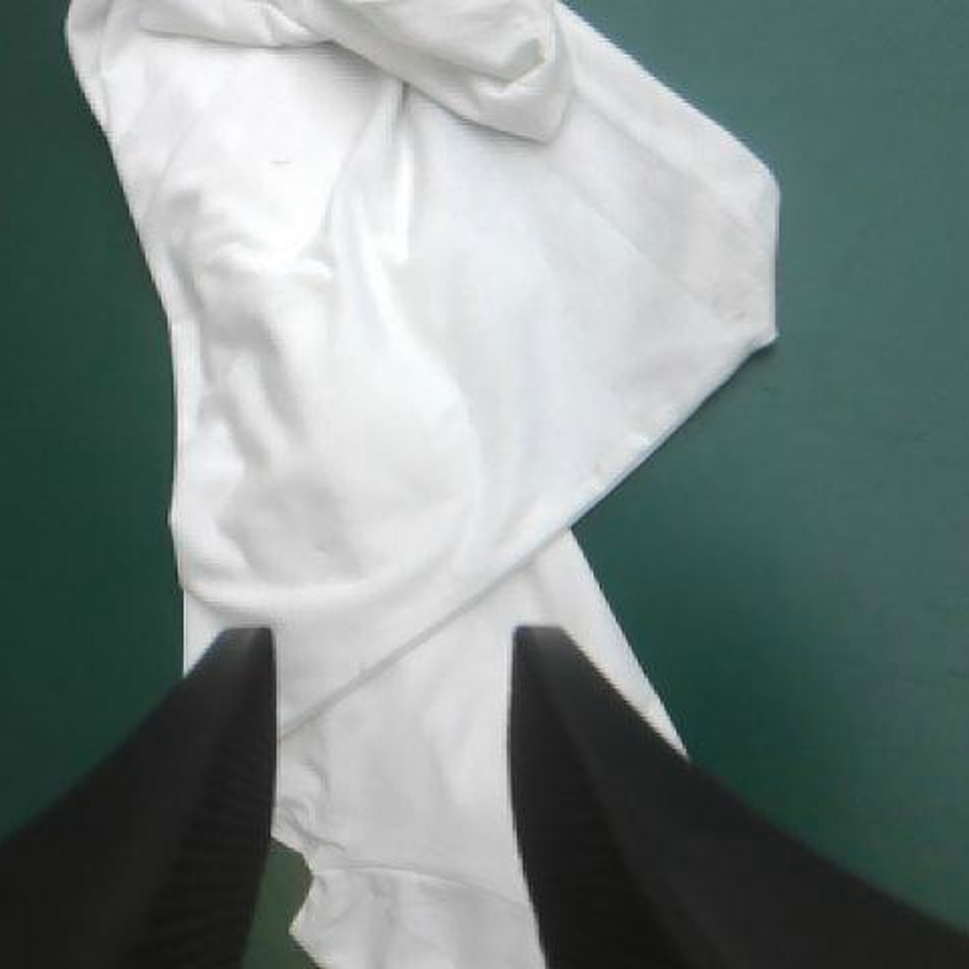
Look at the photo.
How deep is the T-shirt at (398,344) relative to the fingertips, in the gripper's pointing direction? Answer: roughly 11.1 in
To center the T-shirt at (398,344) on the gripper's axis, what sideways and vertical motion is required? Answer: right: 0.2 in, down: 1.4 in
